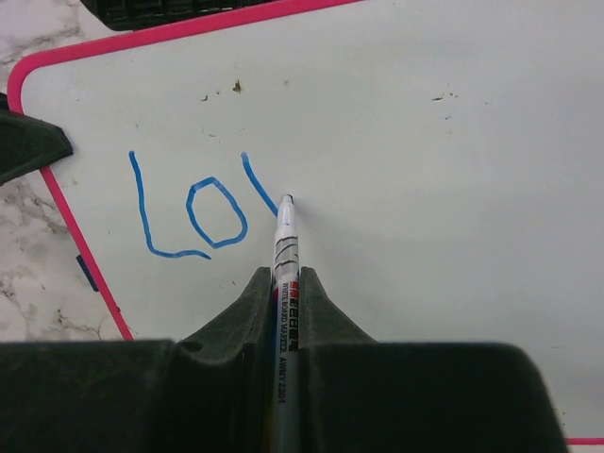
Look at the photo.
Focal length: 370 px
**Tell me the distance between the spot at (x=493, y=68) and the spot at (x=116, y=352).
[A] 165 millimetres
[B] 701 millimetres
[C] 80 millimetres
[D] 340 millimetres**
[A] 165 millimetres

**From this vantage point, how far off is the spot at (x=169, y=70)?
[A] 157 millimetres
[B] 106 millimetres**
[A] 157 millimetres

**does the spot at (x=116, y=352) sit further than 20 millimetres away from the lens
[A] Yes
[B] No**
[A] Yes

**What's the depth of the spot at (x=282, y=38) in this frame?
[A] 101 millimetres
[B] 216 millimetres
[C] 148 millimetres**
[C] 148 millimetres

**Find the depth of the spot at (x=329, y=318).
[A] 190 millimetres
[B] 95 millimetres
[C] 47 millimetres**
[B] 95 millimetres

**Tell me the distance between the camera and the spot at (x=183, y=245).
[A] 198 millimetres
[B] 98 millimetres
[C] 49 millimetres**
[A] 198 millimetres

